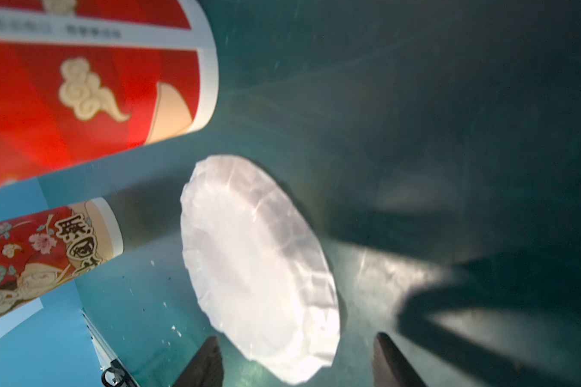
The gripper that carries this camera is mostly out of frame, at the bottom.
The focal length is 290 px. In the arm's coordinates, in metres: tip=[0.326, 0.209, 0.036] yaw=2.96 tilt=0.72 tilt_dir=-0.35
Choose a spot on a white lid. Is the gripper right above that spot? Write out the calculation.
White lid: pixel (254, 256)
Where the gripper would land: (332, 319)
Gap right in the image ≈ -0.039 m
Gap up in the image ≈ 0.013 m
Image right, in the arm's axes = (cos(yaw), sin(yaw)) = (cos(2.96), sin(2.96)) = (-0.984, 0.181)
Image up, in the arm's axes = (-sin(yaw), cos(yaw)) = (-0.181, -0.984)
Move = gap right × image right + gap up × image up = -0.039 × (-0.984, 0.181) + 0.013 × (-0.181, -0.984) = (0.036, -0.020) m
Target = tip + move = (0.326, 0.209) + (0.036, -0.020) = (0.362, 0.189) m
Distance to move = √(0.036² + (-0.020)²) = 0.041 m
Lined up (within 0.02 m)? 0.041 ≥ 0.02, so no
